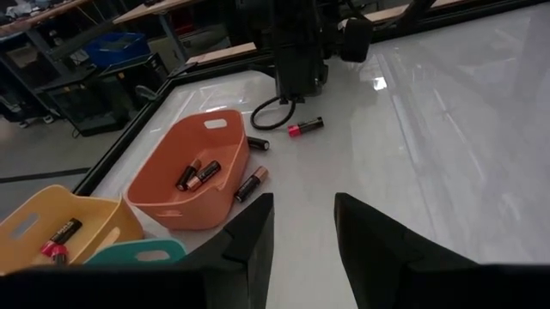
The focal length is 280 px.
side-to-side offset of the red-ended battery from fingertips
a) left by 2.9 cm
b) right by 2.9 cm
b) right by 2.9 cm
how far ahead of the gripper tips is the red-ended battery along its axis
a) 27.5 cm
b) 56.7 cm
a) 27.5 cm
